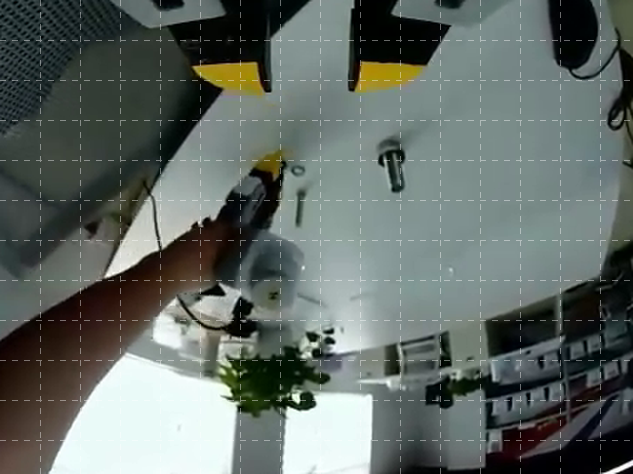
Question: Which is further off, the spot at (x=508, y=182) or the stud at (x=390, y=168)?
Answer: The spot at (x=508, y=182)

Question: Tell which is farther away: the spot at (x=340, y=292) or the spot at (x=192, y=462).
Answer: The spot at (x=192, y=462)

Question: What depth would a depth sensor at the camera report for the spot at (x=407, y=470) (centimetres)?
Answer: Approximately 408.6 centimeters

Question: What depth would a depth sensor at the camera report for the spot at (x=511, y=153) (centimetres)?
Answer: Approximately 34.5 centimeters

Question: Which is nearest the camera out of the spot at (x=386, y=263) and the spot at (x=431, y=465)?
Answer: The spot at (x=386, y=263)

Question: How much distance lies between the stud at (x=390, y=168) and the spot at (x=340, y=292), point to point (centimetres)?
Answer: Approximately 49.4 centimeters

